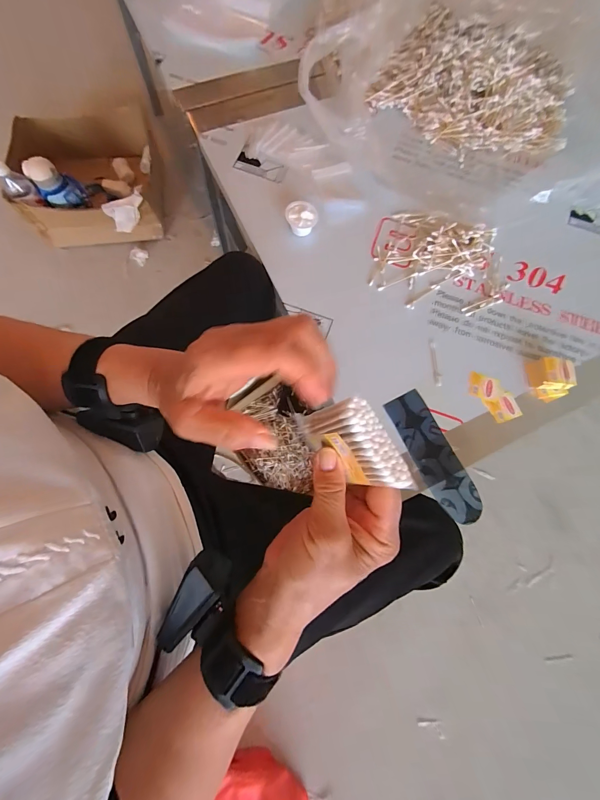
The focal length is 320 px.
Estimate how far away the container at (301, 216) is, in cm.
54.2
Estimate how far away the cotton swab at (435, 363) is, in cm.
50.8
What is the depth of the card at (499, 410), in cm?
49.0
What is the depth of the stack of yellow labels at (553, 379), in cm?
49.1
